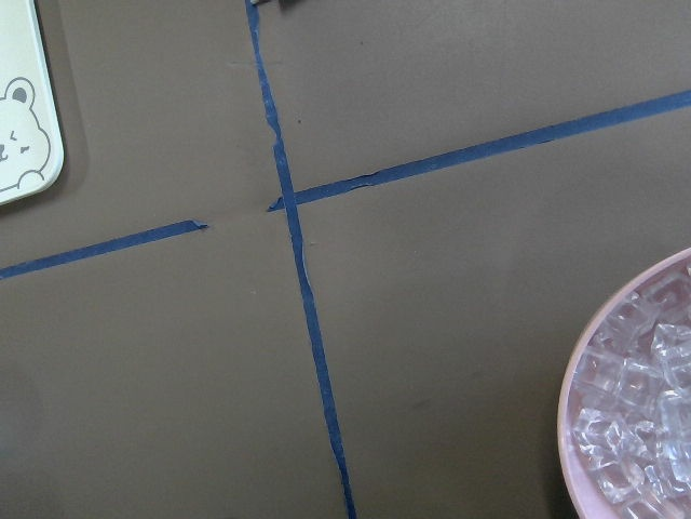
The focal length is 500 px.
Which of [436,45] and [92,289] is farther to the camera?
[92,289]

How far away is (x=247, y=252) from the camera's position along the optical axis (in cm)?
40.2

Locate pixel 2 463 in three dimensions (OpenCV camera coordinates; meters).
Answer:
(-0.327, 0.195, 0.472)

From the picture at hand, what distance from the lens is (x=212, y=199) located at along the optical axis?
16.09 inches

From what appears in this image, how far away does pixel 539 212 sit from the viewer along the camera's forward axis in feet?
1.131

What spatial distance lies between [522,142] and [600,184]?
0.059m

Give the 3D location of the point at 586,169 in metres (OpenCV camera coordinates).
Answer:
(0.162, -0.060, 0.337)

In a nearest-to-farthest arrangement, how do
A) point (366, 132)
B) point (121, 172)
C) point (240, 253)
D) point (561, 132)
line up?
point (561, 132) → point (366, 132) → point (240, 253) → point (121, 172)

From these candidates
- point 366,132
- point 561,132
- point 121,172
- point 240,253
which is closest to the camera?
point 561,132

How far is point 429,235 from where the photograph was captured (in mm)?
365

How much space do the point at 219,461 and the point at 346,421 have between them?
116 millimetres

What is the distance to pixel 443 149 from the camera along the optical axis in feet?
1.183

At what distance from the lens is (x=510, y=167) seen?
1.146 ft

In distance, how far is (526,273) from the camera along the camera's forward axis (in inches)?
13.69

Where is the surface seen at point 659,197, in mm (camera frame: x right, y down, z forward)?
(204, -40, 326)

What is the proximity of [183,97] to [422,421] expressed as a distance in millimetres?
320

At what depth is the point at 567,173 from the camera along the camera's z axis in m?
0.340

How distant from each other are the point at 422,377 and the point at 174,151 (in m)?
0.271

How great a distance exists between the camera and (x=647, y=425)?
0.941 feet

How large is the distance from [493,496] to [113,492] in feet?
1.062

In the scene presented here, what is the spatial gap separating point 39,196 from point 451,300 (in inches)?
14.86

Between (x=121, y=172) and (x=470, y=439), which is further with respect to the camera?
(x=121, y=172)

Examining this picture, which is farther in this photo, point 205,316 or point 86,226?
point 86,226
